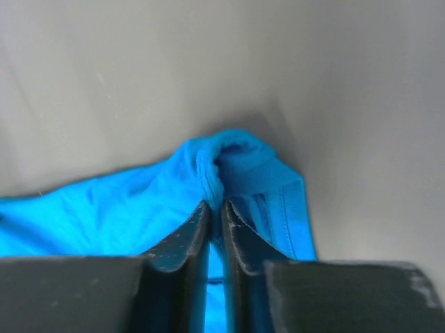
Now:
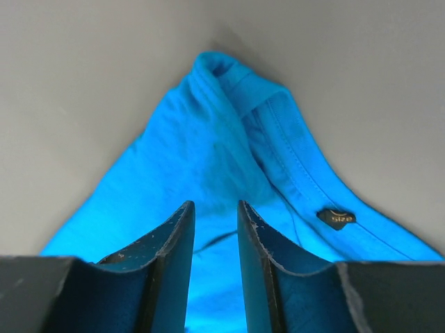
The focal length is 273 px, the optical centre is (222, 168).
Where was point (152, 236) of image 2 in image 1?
on the gripper
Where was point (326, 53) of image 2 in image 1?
[374, 163]
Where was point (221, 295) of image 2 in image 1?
hidden
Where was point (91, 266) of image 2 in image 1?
on the gripper
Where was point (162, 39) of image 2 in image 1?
[227, 71]
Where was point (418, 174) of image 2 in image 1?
hidden
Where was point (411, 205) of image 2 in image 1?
hidden
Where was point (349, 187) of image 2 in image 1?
hidden
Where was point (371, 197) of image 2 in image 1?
hidden
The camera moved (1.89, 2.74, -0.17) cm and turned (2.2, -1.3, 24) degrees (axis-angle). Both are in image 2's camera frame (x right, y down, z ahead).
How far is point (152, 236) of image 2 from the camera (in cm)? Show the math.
Same point in image 1: it moves with the camera, so can't triangulate
Estimated depth ≈ 9.3 cm
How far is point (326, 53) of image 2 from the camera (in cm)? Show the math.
Same point in image 1: (374, 163)
Lens distortion: small
Without the rotation = (374, 163) rotated by (-2.2, 1.3, -24) degrees = (368, 110)
Shift in y = 110 - 53 = 57 px
Pixels from centre = 110 - 168 = -58 px
Depth = (focal length · move down - pixels from centre · move ahead) / shift = (273 · 2.74 - (-58) · (-0.17)) / 57 = (748.02 - 9.86) / 57 = 738.16 / 57 = 13.0 cm
